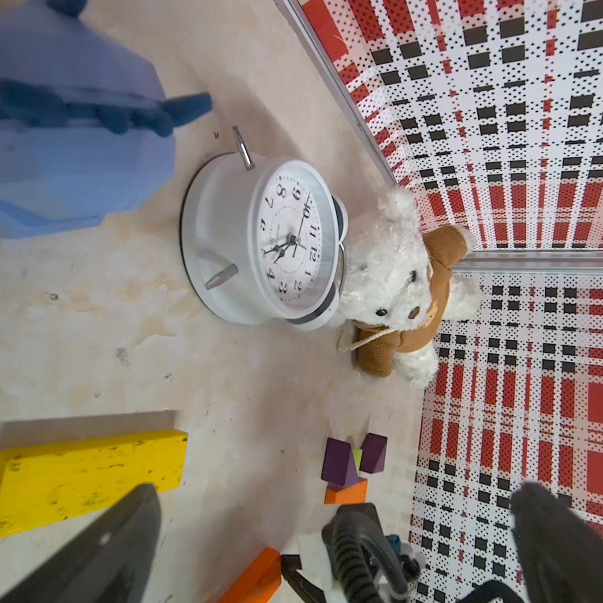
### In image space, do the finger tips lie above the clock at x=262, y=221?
nope

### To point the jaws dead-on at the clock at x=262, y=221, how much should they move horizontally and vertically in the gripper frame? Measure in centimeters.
4.4 centimetres left; 2.5 centimetres up

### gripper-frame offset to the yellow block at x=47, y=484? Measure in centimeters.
12.3 centimetres left; 5.0 centimetres down; 4.4 centimetres forward

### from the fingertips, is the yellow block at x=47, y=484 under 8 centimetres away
nope

